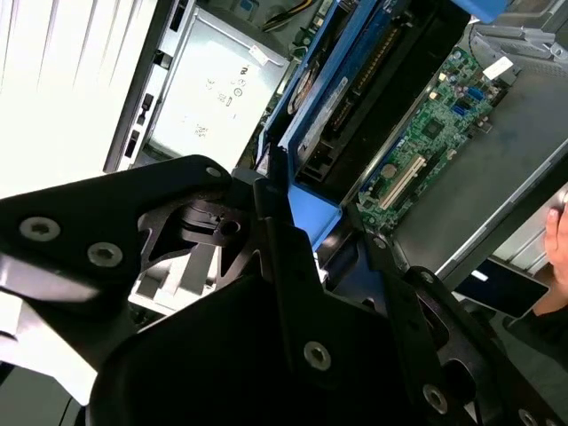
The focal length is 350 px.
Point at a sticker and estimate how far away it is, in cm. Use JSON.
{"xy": [257, 53], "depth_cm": 26.7}
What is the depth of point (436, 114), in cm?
42.9
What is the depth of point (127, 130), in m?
0.286
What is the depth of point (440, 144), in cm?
44.8
